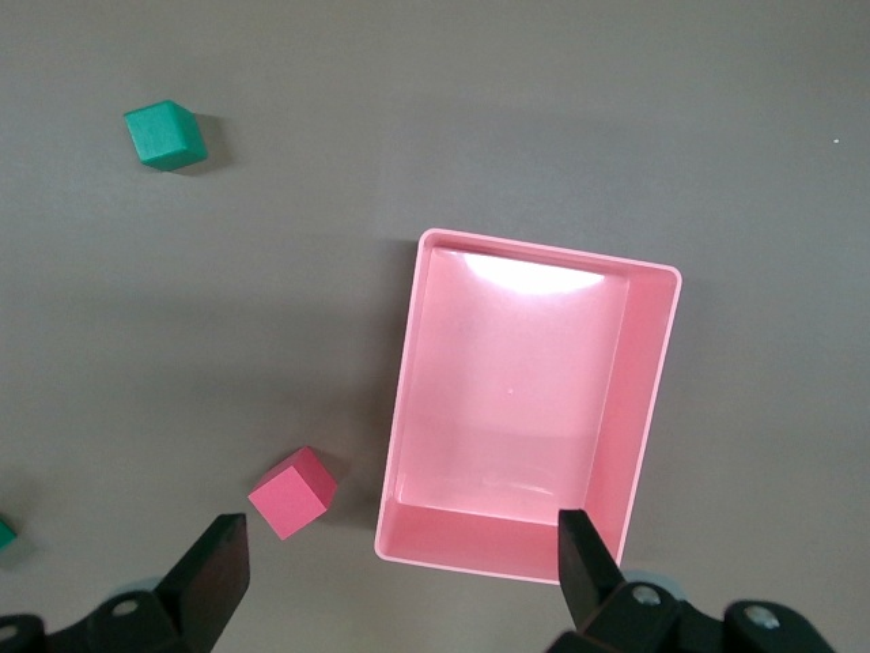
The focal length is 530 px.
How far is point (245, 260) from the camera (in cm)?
56.9
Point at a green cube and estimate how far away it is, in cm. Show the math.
Position in the image: (165, 129)
Opposite edges: (134, 146), (197, 125)
Span in pixels = sqrt((197 - 134)^2 + (146 - 125)^2) = 66 px
Real span: about 6.5 cm
Depth = focal length * real span / span in pixels = 530 * 6.5 / 66 = 52.2 cm
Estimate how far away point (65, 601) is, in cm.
62.5
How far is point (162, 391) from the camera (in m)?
0.59
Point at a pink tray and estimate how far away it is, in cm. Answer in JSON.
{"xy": [536, 343], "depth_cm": 57.9}
